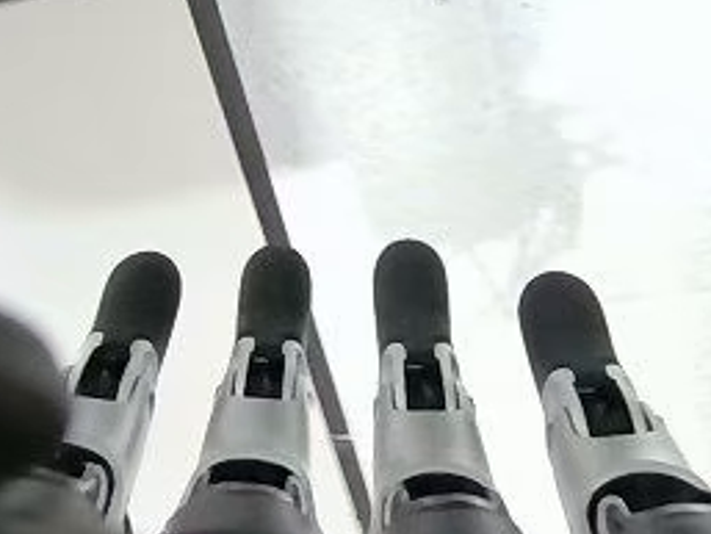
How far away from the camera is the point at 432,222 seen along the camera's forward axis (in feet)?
1.939

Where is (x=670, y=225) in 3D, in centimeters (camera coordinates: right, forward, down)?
(20.7, 56.9, -2.7)

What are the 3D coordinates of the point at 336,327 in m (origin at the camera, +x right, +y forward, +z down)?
(-0.016, 0.633, 0.047)

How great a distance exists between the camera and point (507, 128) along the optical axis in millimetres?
559

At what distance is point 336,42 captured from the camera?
553 millimetres

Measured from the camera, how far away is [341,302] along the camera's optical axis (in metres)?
0.624

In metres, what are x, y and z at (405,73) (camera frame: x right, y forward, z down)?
(0.032, 0.555, -0.129)

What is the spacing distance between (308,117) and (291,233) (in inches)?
3.46

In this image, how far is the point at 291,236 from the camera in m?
0.609

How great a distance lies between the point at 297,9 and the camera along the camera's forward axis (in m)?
0.548

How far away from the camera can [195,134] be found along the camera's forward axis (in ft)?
1.529

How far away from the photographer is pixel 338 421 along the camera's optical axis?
65.7cm

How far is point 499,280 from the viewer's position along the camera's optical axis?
0.601 meters
